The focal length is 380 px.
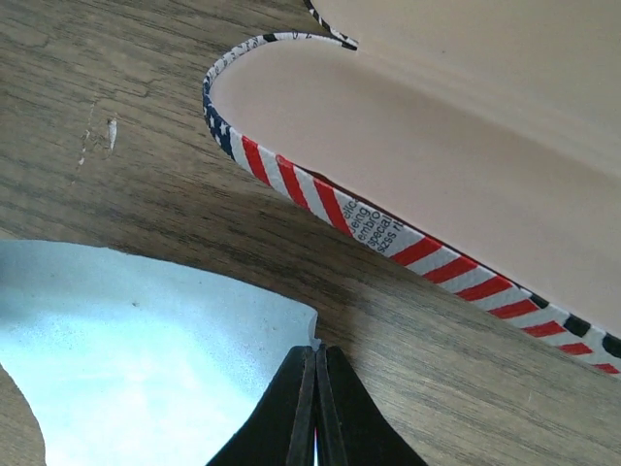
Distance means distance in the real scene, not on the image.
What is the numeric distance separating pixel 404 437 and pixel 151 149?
0.143 metres

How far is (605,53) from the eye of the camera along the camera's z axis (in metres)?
0.108

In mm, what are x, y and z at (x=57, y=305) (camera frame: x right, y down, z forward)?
(-87, 25, 130)

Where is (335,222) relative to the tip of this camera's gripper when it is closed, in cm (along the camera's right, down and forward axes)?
(0.4, -3.7, -1.1)

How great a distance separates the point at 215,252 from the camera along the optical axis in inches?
5.59

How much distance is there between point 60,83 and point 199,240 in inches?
3.15

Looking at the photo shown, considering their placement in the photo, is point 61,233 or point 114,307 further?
point 61,233

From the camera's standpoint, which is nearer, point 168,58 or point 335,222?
point 335,222

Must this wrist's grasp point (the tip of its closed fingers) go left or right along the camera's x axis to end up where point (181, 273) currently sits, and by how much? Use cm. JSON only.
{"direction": "left", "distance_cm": 4.4}

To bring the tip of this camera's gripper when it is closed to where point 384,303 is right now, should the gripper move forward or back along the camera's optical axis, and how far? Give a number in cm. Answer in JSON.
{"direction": "forward", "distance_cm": 3.8}

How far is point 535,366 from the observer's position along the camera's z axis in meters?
0.127

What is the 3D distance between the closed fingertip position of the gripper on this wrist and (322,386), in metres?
0.018

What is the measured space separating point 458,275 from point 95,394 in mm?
139

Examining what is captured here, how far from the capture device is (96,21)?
136 mm

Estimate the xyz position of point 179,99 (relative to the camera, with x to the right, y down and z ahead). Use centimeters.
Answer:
(-4.7, -4.8, 13.5)

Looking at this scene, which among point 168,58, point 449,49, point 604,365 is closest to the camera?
point 604,365

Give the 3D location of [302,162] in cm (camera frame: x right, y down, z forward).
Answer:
(-0.1, -1.5, 8.1)

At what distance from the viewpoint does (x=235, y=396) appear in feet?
0.419

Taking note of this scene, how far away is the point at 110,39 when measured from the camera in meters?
0.136

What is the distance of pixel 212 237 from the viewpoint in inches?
5.56

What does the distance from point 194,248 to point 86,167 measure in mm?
53

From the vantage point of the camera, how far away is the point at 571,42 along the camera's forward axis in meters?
0.109

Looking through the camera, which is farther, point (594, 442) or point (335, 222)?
point (594, 442)

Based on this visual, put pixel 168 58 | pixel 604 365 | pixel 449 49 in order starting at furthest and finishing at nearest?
pixel 168 58 > pixel 449 49 > pixel 604 365

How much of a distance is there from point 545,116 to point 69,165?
6.62 inches

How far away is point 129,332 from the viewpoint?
129 millimetres
